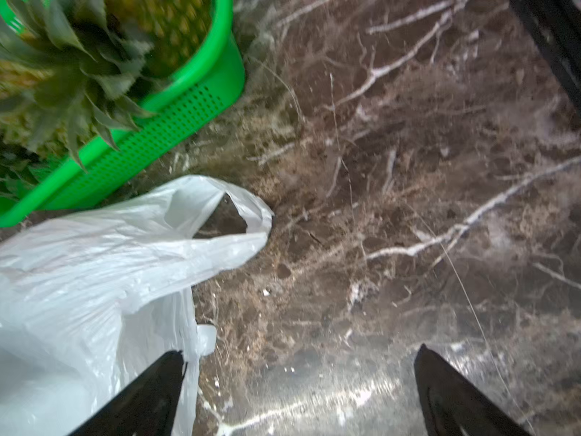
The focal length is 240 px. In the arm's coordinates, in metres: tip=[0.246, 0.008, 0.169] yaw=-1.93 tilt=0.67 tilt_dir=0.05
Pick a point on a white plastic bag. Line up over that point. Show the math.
White plastic bag: at (57, 302)
Spot straight below the gripper: (346, 302)
Offset right in the picture ≈ -0.238 m
Offset up in the picture ≈ 0.002 m
Picture right, in the arm's axes = (cos(yaw), sin(yaw)) = (cos(-1.93), sin(-1.93)) = (-0.352, -0.936)
Picture up, in the arm's axes = (-sin(yaw), cos(yaw)) = (0.936, -0.352)
Move = offset right * picture right + offset up * picture up = -0.238 * (-0.352, -0.936) + 0.002 * (0.936, -0.352) = (0.086, 0.222) m
Target = tip + move = (0.246, 0.008) + (0.086, 0.222) = (0.332, 0.230) m
Length of the move = sqrt(0.086^2 + 0.222^2) = 0.238 m
Lined up to begin with (within 0.02 m)? 0.238 >= 0.02, so no
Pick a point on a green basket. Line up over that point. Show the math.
Green basket: at (185, 113)
Spot straight below the gripper: (346, 302)
Offset right in the picture ≈ -0.161 m
Offset up in the picture ≈ 0.183 m
Picture right, in the arm's axes = (cos(yaw), sin(yaw)) = (cos(-1.93), sin(-1.93)) = (-0.352, -0.936)
Picture up, in the arm's axes = (-sin(yaw), cos(yaw)) = (0.936, -0.352)
Move = offset right * picture right + offset up * picture up = -0.161 * (-0.352, -0.936) + 0.183 * (0.936, -0.352) = (0.228, 0.086) m
Target = tip + move = (0.246, 0.008) + (0.228, 0.086) = (0.474, 0.094) m
Length of the move = sqrt(0.228^2 + 0.086^2) = 0.244 m
Lined up to begin with (within 0.02 m)? 0.244 >= 0.02, so no
